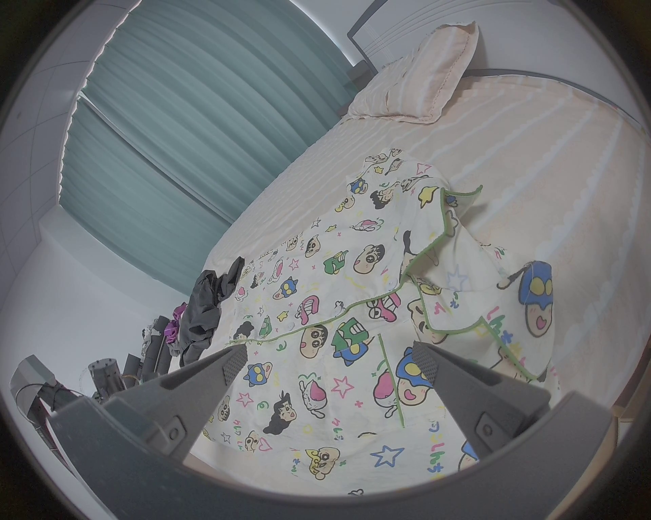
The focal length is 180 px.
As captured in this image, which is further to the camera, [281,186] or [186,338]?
[281,186]

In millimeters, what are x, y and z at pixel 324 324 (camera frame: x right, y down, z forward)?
(-1, 87, 227)

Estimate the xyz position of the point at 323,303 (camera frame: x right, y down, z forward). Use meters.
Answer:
(-0.002, 0.061, 0.245)

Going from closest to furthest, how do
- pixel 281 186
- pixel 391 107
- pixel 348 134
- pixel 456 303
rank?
pixel 456 303 → pixel 391 107 → pixel 348 134 → pixel 281 186

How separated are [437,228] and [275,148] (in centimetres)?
155.8

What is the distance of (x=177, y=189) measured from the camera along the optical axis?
129.2 cm

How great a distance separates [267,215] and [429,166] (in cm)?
65.6

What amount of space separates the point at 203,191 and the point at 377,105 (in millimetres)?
1592

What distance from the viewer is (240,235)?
0.866 meters

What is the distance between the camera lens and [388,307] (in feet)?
0.596

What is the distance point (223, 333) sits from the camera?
1.383 ft

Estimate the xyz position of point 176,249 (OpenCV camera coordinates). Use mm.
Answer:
(-1800, -132, 1731)

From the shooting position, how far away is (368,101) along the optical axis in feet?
1.806

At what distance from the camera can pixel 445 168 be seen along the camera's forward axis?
0.734 feet

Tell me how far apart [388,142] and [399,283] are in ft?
1.286

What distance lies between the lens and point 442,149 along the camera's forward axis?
9.69 inches

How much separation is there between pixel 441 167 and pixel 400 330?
0.256m

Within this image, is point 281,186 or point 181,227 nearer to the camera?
point 281,186

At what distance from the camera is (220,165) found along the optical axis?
1274 mm

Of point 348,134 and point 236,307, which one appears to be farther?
point 348,134

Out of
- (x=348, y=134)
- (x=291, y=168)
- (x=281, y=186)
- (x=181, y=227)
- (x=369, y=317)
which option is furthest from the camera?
(x=181, y=227)

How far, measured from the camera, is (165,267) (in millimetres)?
1845

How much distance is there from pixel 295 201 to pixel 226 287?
1.239 feet
